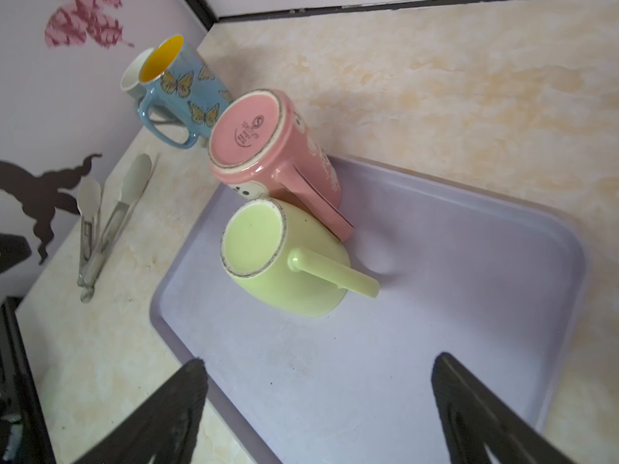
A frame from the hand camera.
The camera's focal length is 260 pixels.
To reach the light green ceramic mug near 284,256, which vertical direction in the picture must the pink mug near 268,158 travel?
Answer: down
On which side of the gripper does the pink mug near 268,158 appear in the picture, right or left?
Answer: left
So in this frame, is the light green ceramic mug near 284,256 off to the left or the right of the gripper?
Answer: left
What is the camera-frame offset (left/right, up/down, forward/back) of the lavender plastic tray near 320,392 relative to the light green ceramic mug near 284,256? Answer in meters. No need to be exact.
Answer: right 0.02 m, down 0.12 m, forward 0.05 m
